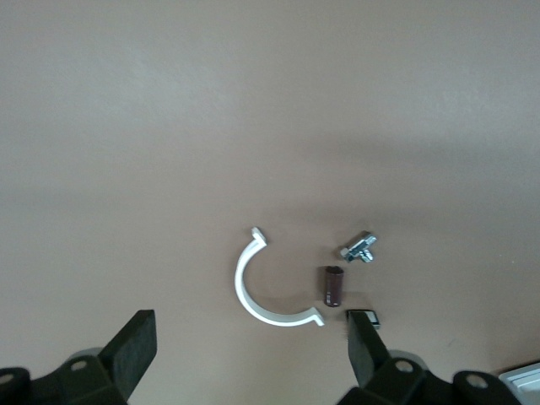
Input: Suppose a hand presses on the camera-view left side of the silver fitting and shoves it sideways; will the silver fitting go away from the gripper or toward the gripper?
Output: Away from the gripper
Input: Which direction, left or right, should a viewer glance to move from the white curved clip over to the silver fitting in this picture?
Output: Right
